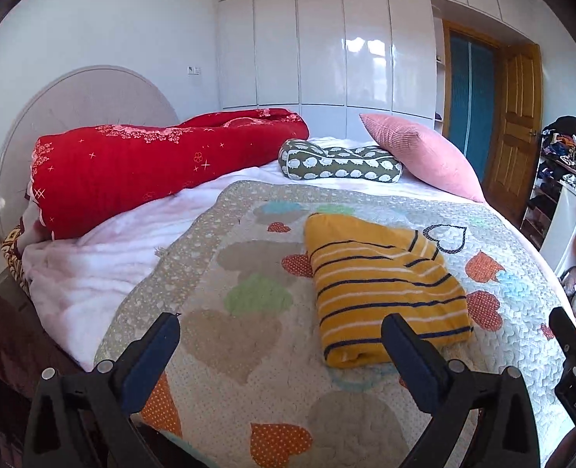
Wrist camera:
Operator: Need the farther of the surface at x=387, y=81 and the surface at x=448, y=325 from the camera.
A. the surface at x=448, y=325
B. the surface at x=387, y=81
Robot: B
Operator: Need the farther of the surface at x=213, y=81 and the surface at x=273, y=380 from the camera.
A. the surface at x=213, y=81
B. the surface at x=273, y=380
Robot: A
Operator: Need the farther of the surface at x=176, y=170 and the surface at x=109, y=274 from the camera.
A. the surface at x=176, y=170
B. the surface at x=109, y=274
Robot: A
Operator: If I'm looking through this camera, how far away is the surface at x=122, y=319?
A. 10 inches
B. 7 inches
Robot: A
Operator: Calculate the distance from the surface at x=213, y=81 to the surface at x=273, y=380.
A. 69 inches
B. 101 inches
C. 47 inches
D. 32 inches
Robot: B
